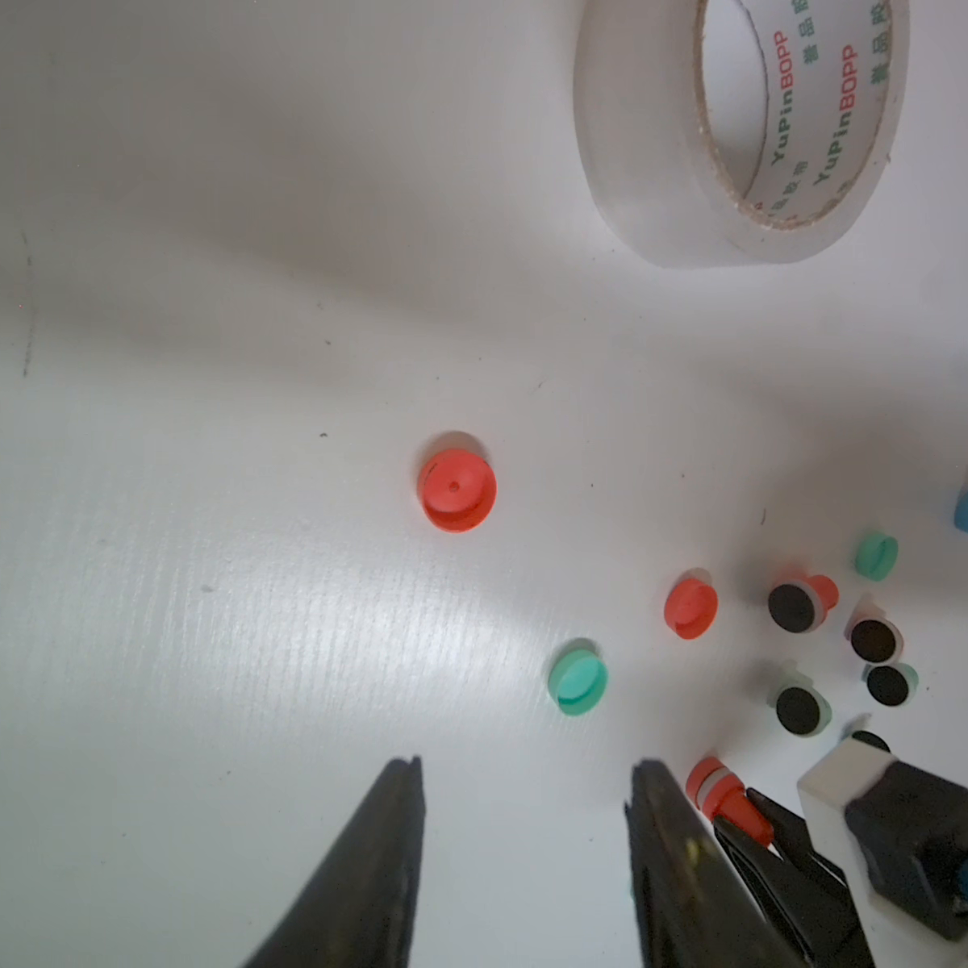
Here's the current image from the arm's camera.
Does shifting the gripper rightward move it toward the tape roll? Reply YES or NO. Answer: YES
Versus the tape roll, is the lone red cap @ x=459, y=491 further right or further left in the image? Answer: left
The direction from the lone red cap @ x=459, y=491 to the tape roll in the image: down or up? Answer: up
